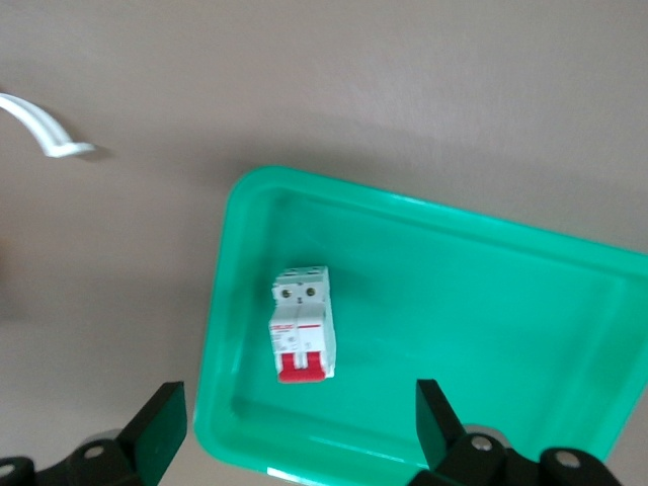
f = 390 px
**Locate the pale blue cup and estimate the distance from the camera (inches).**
I can't see the pale blue cup here.

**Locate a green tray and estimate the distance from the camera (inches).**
(425, 213), 10.7 inches

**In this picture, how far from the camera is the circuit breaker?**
approximately 10.2 inches

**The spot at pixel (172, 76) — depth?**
approximately 11.2 inches

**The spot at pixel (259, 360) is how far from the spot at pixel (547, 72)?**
approximately 12.3 inches

